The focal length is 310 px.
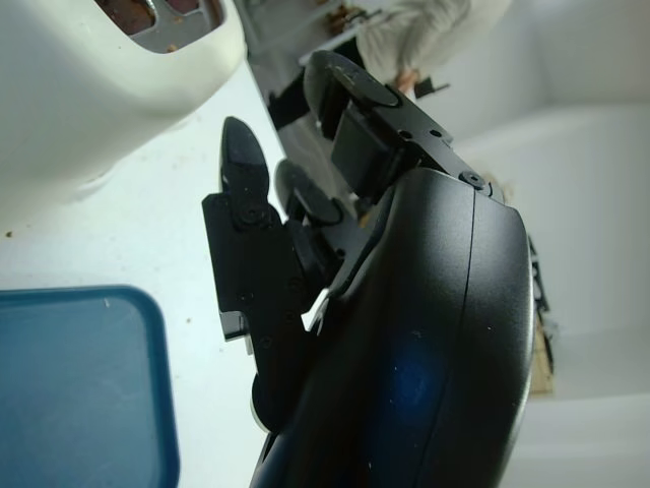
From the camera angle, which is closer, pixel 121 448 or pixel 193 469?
pixel 121 448

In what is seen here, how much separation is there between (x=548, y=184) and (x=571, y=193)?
0.224 meters

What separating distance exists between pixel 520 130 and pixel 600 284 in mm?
1847

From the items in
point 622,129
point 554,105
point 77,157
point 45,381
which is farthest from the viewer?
point 554,105

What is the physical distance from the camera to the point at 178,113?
0.355 feet

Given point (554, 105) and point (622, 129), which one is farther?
point (554, 105)

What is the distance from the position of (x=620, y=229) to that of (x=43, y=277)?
427.1 centimetres

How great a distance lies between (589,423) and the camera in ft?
9.823

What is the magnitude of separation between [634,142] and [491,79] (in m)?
1.477

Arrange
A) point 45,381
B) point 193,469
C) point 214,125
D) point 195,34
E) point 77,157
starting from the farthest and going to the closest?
point 214,125, point 193,469, point 45,381, point 195,34, point 77,157

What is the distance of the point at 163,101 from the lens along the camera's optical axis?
0.323 feet

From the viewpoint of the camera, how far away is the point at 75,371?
0.190 meters

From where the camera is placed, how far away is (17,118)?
9.0 cm

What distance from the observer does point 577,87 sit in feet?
10.081

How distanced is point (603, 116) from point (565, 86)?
0.564 m

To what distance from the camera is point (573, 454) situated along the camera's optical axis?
9.509 feet

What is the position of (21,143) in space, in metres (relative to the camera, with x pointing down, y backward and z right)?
(-0.031, -0.098, -0.096)

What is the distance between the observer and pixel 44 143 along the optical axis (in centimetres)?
9.9

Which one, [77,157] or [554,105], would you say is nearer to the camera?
[77,157]

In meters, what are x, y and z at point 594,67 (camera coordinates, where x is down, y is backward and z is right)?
(-1.672, -2.878, 2.694)

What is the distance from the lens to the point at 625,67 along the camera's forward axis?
2684mm

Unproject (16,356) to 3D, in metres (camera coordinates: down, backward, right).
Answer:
(0.064, -0.165, -0.167)

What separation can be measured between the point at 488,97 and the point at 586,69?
88.6cm
